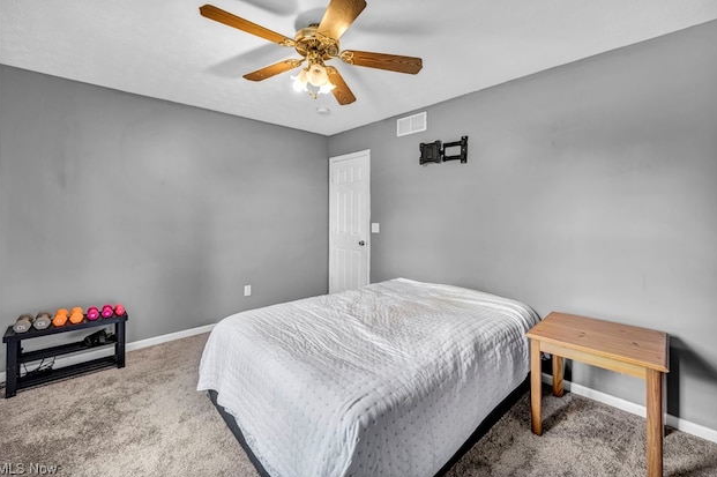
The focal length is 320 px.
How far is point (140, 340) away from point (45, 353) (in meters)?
0.67

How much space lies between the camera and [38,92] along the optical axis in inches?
98.5

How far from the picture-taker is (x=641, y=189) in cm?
203

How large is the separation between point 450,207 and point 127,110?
308 cm

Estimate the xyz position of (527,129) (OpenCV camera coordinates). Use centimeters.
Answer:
(135, -87, 252)

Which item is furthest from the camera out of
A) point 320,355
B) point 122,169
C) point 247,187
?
point 247,187

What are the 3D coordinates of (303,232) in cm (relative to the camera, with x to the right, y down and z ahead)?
(-72, -8, 417)

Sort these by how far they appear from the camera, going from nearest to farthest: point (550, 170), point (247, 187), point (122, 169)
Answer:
point (550, 170) < point (122, 169) < point (247, 187)

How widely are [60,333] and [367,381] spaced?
2.69 metres

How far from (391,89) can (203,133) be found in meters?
1.98

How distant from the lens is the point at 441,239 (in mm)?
3124

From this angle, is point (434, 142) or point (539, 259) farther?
point (434, 142)

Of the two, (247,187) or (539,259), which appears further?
(247,187)

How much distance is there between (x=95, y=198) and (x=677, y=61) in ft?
14.2

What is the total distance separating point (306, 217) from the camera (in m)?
4.20

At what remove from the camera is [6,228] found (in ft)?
7.96

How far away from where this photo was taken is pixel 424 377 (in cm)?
141

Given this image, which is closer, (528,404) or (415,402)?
(415,402)

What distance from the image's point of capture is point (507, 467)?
5.35 feet

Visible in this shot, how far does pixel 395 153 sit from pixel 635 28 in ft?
6.84

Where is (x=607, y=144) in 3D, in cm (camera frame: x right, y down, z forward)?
(170, -64, 214)

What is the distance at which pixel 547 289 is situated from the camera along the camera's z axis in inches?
96.2

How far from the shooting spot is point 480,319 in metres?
2.08
